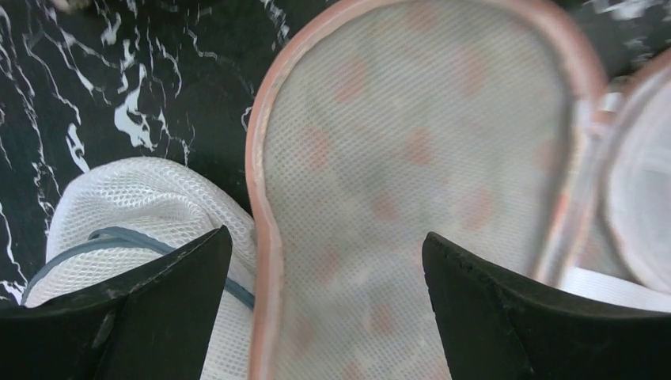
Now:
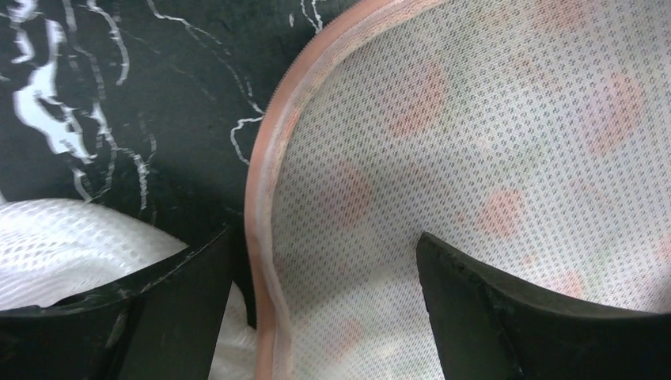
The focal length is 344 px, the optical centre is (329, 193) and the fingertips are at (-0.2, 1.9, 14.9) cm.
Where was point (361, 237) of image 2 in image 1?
[327, 179]
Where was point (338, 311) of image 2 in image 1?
[318, 243]
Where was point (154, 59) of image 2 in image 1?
[196, 79]
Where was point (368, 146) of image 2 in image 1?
[322, 111]
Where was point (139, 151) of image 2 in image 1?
[185, 138]
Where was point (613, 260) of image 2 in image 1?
[505, 174]
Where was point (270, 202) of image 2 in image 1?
[261, 148]
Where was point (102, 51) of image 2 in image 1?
[167, 78]
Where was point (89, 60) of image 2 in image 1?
[160, 85]
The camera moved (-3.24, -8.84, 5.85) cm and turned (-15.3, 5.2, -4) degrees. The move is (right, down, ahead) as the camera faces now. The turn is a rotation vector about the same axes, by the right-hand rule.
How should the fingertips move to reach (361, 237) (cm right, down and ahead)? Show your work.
In image 1: (327, 179)
Lens distortion: small
Corrected for the turn = (327, 179) rotated by (15.3, -5.2, 4) degrees = (299, 82)
Shift in y = 82 − 237 = -155 px
Pixels from centre = 82 − 193 = -111 px
Depth = (focal length × move down − pixels from centre × move ahead) / shift = (344 × (-8.84) − (-111) × 5.85) / (-155) = (-3040.96 − (-649.35)) / (-155) = -2391.61 / (-155) = 15.4 cm
Right of the camera = (x − centre x) × depth / focal length = (361 − 329) × 15.4 / 344 = 1.4 cm
Down from the camera = (y − centre y) × depth / focal length = (237 − 193) × 15.4 / 344 = 2.0 cm
Offset = (right, down, depth) − fingertips = (1.4, 2.0, 15.4) − (-0.2, 1.9, 14.9) = (1.6, 0.1, 0.5) cm
Would closing now pinch that exact spot? yes
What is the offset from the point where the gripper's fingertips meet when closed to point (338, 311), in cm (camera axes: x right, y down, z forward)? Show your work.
In image 1: (318, 243)
Lens distortion: small
Corrected for the turn = (318, 243) rotated by (15.3, -5.2, 4) degrees = (286, 149)
Shift in y = 149 − 311 = -162 px
Pixels from centre = 149 − 193 = -44 px
Depth = (focal length × move down − pixels from centre × move ahead) / shift = (344 × (-8.84) − (-44) × 5.85) / (-162) = (-3040.96 − (-257.4)) / (-162) = -2783.56 / (-162) = 17.2 cm
Right of the camera = (x − centre x) × depth / focal length = (338 − 329) × 17.2 / 344 = 0.4 cm
Down from the camera = (y − centre y) × depth / focal length = (311 − 193) × 17.2 / 344 = 5.9 cm
Offset = (right, down, depth) − fingertips = (0.4, 5.9, 17.2) − (-0.2, 1.9, 14.9) = (0.6, 4.0, 2.3) cm
Would closing now pinch that exact spot? no
